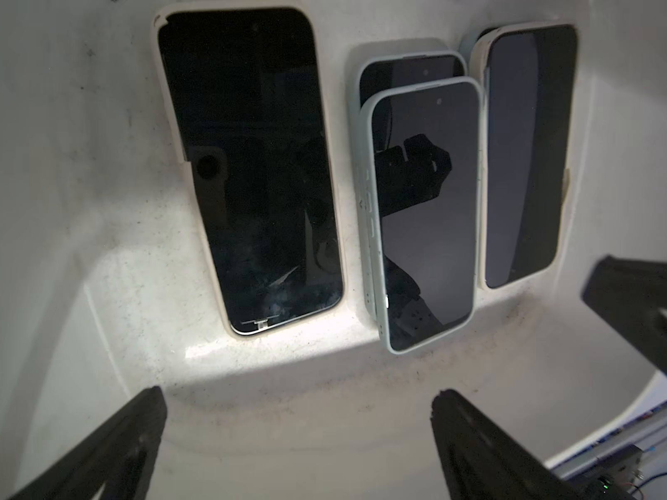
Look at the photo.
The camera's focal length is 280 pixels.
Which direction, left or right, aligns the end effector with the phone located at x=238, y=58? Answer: Left
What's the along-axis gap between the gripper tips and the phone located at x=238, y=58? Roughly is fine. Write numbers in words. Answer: Nine centimetres
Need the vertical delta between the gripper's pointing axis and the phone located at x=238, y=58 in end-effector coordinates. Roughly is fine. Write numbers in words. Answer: Up: ten centimetres
